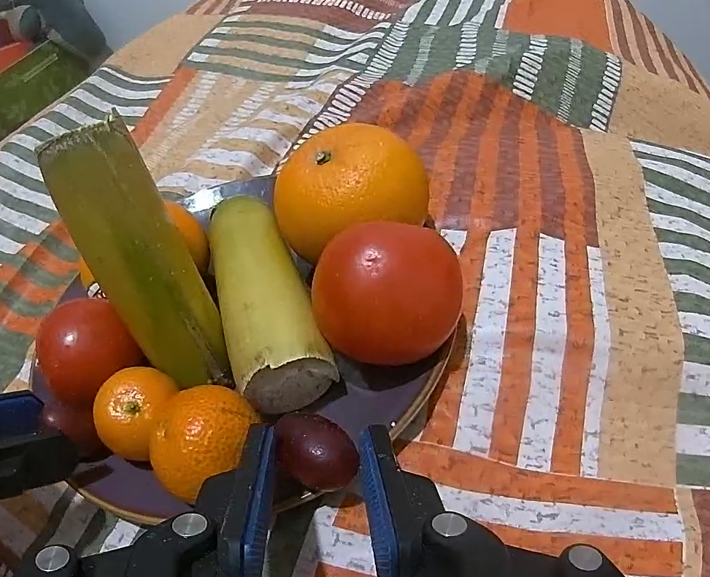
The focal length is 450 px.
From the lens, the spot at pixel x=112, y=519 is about 132 millimetres away.
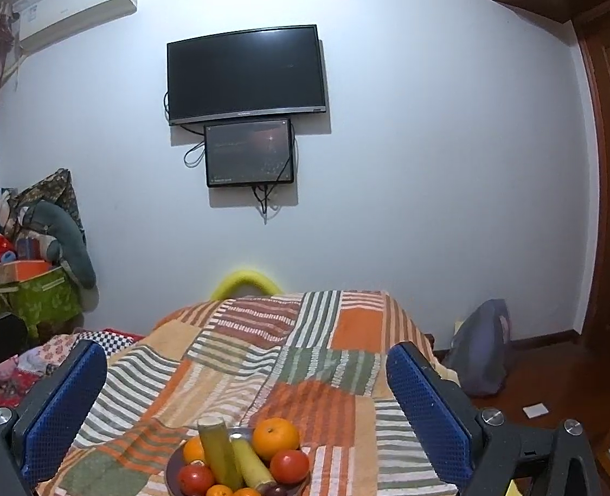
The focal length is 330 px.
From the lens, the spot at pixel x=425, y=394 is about 95 millimetres away.
